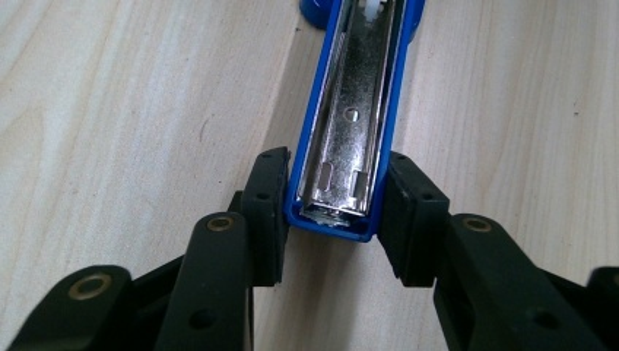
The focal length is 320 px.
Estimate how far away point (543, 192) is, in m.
0.129
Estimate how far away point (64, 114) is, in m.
0.114
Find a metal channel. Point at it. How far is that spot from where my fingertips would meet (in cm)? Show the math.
Where the fingertips would meet: pixel (337, 181), depth ≈ 11.2 cm
Metal channel: pixel (337, 176), depth ≈ 8.4 cm
Ahead = object depth - fingertip depth = 8.4 - 11.2 = -2.8 cm
Right of the fingertips ≈ -0.2 cm
Down from the fingertips ≈ -0.2 cm
Straight-line distance = √(ahead² + right² + down²) = √((-2.8)² + (-0.2)² + (-0.2)²) = 2.8 cm
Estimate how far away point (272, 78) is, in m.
0.125
